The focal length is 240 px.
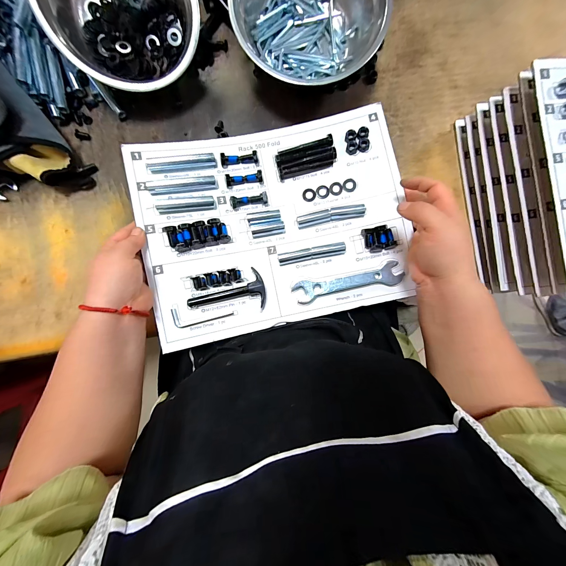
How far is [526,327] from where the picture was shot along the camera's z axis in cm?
118.3

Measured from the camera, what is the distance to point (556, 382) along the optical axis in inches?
47.70

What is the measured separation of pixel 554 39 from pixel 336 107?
1.370 feet

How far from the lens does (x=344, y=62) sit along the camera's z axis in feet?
1.215

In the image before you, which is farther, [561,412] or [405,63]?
[405,63]

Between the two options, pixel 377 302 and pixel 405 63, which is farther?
pixel 405 63

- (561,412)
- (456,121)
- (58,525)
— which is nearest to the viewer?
(58,525)

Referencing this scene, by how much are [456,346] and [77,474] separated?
396 millimetres

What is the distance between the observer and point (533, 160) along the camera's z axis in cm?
30.6

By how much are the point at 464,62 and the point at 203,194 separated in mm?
495

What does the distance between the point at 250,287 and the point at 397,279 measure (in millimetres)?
205

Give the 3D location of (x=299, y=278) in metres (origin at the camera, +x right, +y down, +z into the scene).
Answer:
(0.023, -0.006, 0.348)

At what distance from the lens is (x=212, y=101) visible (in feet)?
1.267

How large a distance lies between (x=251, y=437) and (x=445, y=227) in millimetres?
255

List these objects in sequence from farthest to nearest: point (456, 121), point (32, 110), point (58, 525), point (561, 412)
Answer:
point (456, 121) > point (32, 110) > point (561, 412) > point (58, 525)

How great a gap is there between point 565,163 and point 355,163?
239 mm

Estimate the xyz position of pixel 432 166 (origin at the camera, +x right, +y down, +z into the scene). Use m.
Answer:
(0.249, -0.194, 0.401)

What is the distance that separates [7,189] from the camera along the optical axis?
35.7cm

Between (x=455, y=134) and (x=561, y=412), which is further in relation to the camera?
(x=455, y=134)

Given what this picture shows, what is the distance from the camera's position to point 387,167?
1.131ft

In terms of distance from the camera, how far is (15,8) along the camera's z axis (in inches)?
12.49

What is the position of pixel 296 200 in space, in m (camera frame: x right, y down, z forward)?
(0.020, -0.121, 0.354)

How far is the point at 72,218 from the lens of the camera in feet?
1.206
